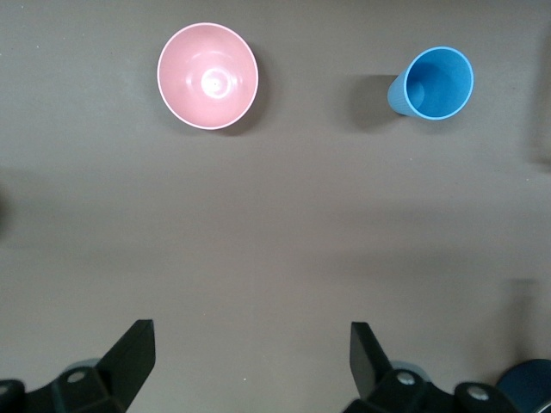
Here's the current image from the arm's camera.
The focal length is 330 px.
1. If this image were projected onto a see-through screen, is the blue cup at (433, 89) on the right or left for viewers on the projector's side?
right
2. If a pan meant to centre the blue cup went the wrong way, which edge of the view would the blue cup drift toward, left or right?
right
